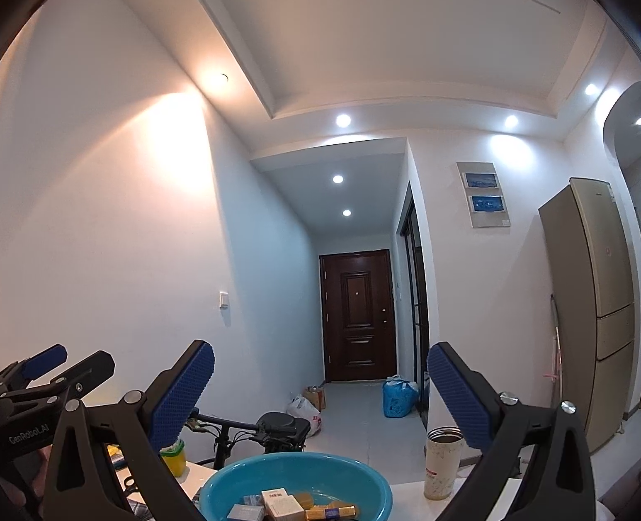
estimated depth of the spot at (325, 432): 2.08 m
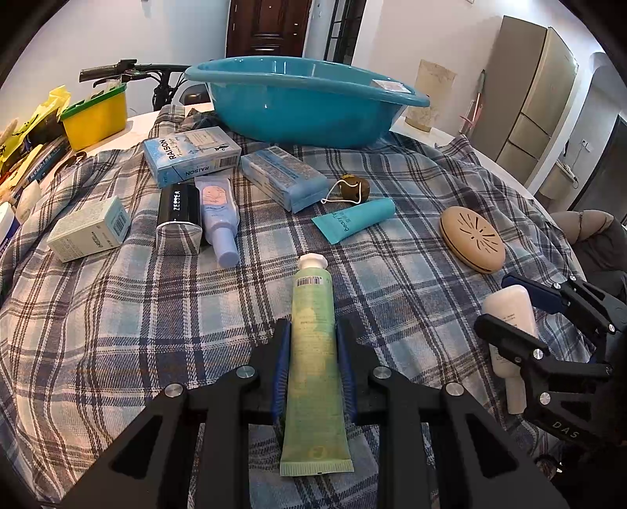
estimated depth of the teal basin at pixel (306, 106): 0.19 m
